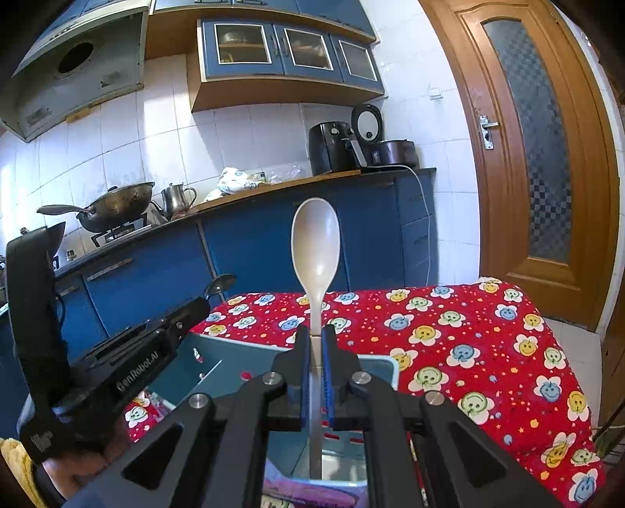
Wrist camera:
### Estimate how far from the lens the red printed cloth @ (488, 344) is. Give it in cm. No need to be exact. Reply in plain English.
Along the camera's viewing axis, the red printed cloth @ (488, 344) is 21cm out.

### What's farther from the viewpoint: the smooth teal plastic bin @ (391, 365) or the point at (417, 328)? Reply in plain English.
As for the smooth teal plastic bin @ (391, 365) and the point at (417, 328), the farther away is the point at (417, 328).

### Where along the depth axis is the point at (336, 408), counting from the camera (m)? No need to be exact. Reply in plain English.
The camera sees the point at (336, 408) at a depth of 0.07m.

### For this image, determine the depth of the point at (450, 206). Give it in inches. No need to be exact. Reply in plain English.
Relative to the camera, the point at (450, 206) sits at a depth of 47in.

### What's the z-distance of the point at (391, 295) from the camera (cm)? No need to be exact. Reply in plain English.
The camera is separated from the point at (391, 295) by 37cm.

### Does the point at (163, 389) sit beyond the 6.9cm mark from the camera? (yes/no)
yes

